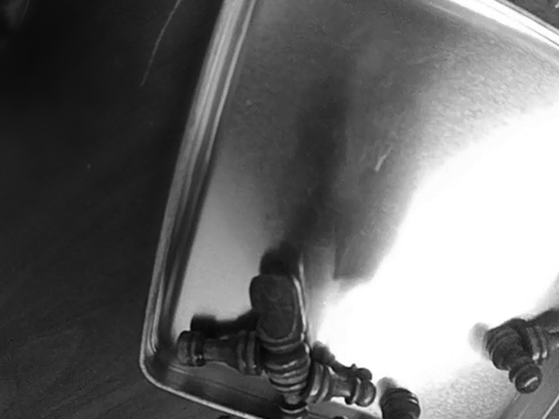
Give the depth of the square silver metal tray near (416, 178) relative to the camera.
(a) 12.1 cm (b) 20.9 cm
(a)
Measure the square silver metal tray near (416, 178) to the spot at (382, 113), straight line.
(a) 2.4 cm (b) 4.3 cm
(a)
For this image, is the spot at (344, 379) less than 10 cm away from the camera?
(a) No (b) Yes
(a)
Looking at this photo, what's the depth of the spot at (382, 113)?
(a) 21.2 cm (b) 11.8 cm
(b)
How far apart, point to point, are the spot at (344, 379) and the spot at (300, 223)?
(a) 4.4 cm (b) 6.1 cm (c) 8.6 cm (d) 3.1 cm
(b)
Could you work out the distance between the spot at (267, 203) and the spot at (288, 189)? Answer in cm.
0.9 cm
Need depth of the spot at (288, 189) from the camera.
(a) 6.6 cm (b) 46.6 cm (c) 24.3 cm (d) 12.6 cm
(d)
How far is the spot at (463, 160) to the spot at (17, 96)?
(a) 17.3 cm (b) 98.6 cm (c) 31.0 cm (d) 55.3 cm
(a)
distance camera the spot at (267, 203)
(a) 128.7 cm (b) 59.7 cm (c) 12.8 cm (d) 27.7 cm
(c)
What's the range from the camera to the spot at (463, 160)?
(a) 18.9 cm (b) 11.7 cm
(b)
